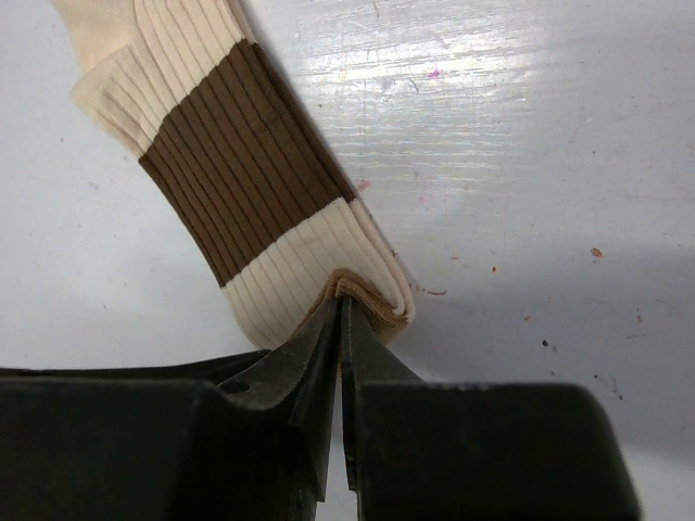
<question>How far off is pixel <569, 352> from pixel <341, 464>? In mm, please.</question>
<answer>Roughly 95 mm.</answer>
<question>I need the depth offset of pixel <609, 295> relative to pixel <341, 464>, please. In mm, please.</question>
<answer>Roughly 60 mm.</answer>
<question>From where the camera is, is pixel <569, 352> the more distant one compared to pixel <633, 64>?</question>
<answer>Yes.</answer>
<question>distance from pixel <528, 364> to pixel <633, 64>? In mm, please.</question>
<answer>Roughly 86 mm.</answer>
<question>What is the distance between the camera and pixel <156, 239>? In mm, please.</question>
<answer>Roughly 210 mm.</answer>
<question>how far away is pixel <528, 364> from the camera in this shot
In mm, please.</question>
<answer>Roughly 133 mm.</answer>
<question>In this picture, how far from the camera is pixel <156, 35>? In mm, please.</question>
<answer>Roughly 168 mm.</answer>
<question>Distance from pixel <609, 295> to pixel <156, 239>? In mm, please.</question>
<answer>Roughly 193 mm.</answer>
